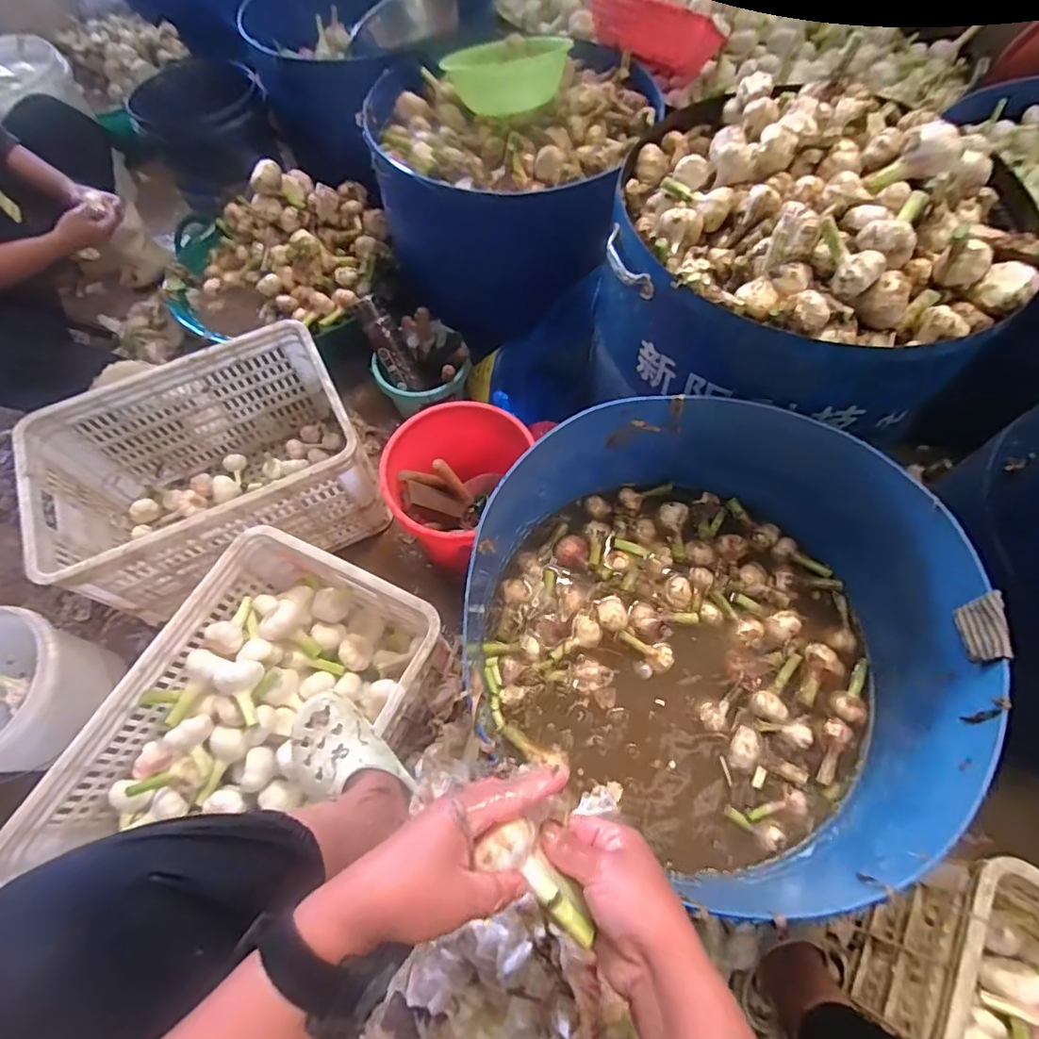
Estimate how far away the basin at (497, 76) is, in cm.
110.9
